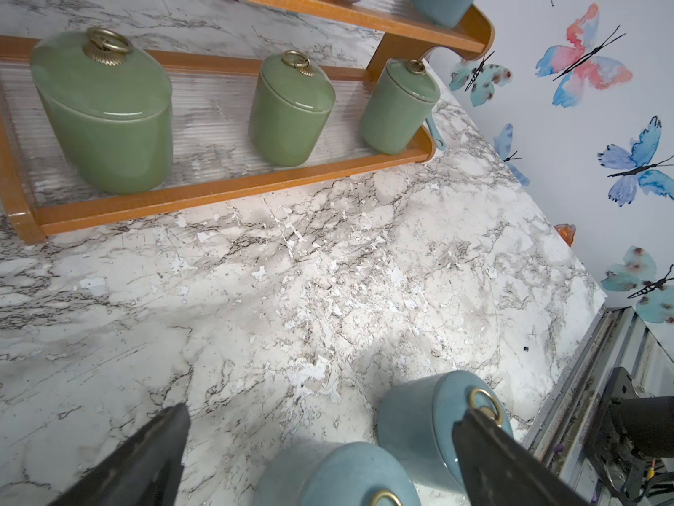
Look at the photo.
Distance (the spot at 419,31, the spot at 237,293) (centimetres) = 29.2
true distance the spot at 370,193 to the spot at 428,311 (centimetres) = 16.1
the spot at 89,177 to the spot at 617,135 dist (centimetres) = 82.1
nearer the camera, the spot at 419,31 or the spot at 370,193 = spot at 419,31
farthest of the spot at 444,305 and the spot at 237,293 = spot at 444,305
